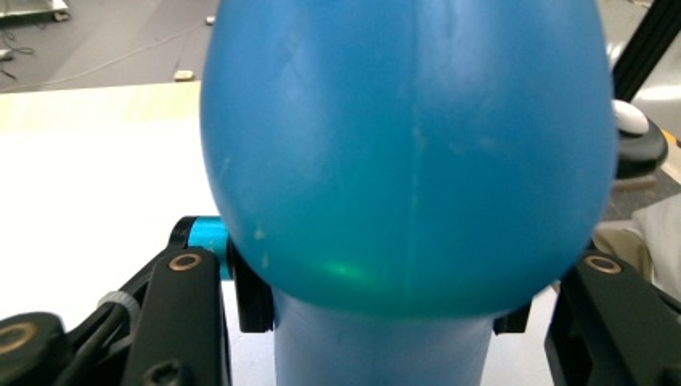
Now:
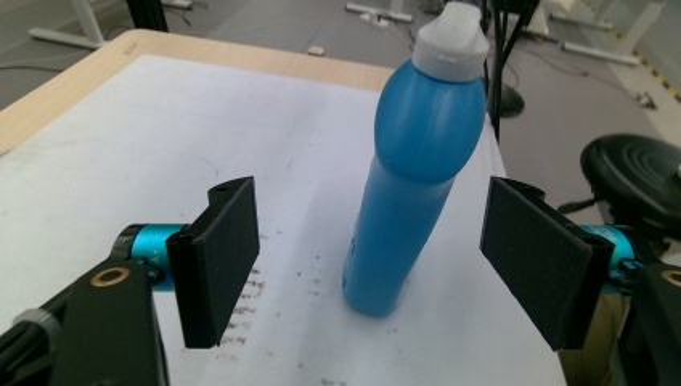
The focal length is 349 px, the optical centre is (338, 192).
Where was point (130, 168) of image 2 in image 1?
out of view
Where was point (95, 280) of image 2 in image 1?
on the gripper
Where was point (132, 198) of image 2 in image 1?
out of view
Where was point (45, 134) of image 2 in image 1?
out of view
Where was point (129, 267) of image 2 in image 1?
on the gripper
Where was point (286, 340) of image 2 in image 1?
out of view
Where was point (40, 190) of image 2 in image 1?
out of view
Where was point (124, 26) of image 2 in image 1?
out of view
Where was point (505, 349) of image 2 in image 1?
out of view
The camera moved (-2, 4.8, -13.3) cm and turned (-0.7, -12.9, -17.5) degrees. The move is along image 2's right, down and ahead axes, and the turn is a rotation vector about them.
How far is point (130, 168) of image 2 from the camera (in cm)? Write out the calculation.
Same point in image 1: out of view, so can't triangulate
Estimated depth ≈ 34.0 cm
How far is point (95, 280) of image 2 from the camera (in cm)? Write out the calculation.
Same point in image 1: it moves with the camera, so can't triangulate
Estimated depth ≈ 6.5 cm
